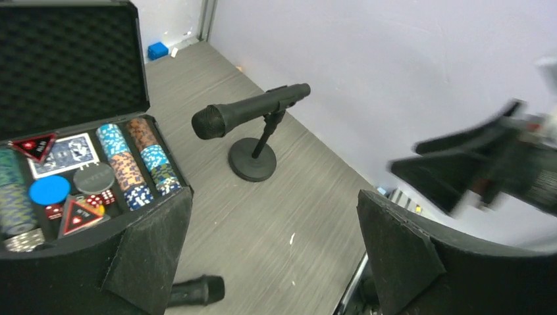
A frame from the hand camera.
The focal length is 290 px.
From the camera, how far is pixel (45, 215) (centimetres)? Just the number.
42.0
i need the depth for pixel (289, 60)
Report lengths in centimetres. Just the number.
75.7
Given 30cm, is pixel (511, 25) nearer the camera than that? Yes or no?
no
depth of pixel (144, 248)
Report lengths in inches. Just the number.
3.8
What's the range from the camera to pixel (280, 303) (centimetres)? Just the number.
53.0
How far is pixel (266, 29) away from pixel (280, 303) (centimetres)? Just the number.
64.5
